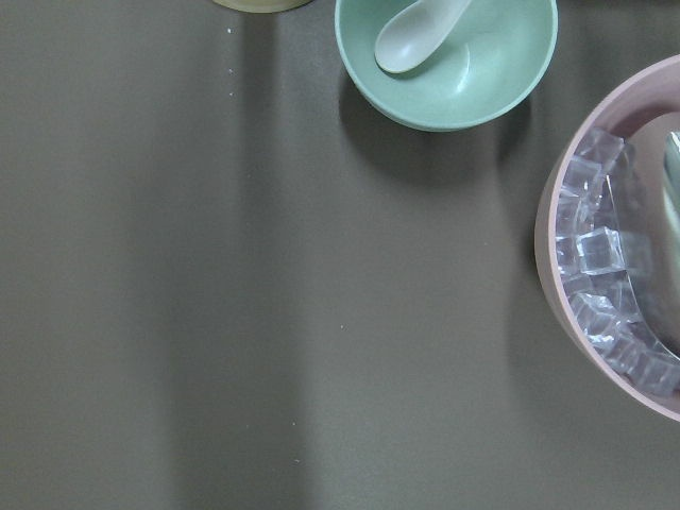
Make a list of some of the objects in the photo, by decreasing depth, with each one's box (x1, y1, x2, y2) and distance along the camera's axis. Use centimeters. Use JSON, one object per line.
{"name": "white spoon", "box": [375, 0, 472, 73], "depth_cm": 34.4}
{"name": "light green bowl", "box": [335, 0, 558, 131], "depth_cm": 33.8}
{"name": "clear ice cube", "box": [576, 129, 625, 169], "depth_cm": 29.5}
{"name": "clear ice cube", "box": [556, 196, 593, 237], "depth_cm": 29.2}
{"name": "clear ice cube", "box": [561, 155, 605, 205], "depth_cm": 29.2}
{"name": "clear ice cube", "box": [576, 227, 625, 275], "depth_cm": 29.1}
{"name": "clear ice cube", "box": [556, 237, 579, 275], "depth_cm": 28.9}
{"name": "clear ice cube", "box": [562, 273, 595, 296], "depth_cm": 28.8}
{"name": "clear ice cube", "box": [570, 293, 617, 344], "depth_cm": 28.2}
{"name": "pink bowl", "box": [534, 55, 680, 421], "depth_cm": 28.0}
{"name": "clear ice cube", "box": [604, 325, 645, 374], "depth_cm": 27.8}
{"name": "clear ice cube", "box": [628, 351, 680, 396], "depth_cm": 27.4}

